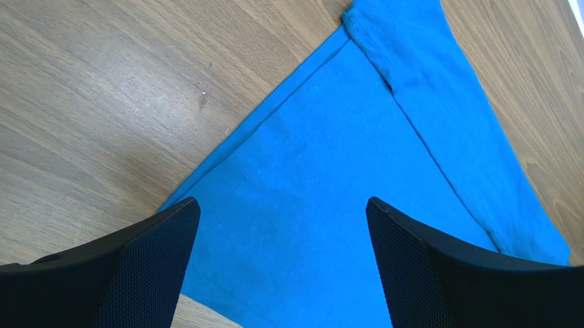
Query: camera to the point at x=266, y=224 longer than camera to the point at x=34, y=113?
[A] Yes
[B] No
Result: A
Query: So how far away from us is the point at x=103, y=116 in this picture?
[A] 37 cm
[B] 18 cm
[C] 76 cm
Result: B
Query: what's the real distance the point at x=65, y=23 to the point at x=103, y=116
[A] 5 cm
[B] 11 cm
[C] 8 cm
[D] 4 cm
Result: A
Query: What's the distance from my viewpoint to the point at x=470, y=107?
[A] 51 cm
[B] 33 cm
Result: B
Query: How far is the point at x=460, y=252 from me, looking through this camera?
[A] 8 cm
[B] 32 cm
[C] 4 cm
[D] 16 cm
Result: A
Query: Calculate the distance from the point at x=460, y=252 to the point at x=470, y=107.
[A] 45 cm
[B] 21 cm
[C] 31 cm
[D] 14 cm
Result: C
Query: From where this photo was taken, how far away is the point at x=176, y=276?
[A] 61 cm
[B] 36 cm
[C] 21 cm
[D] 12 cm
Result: D
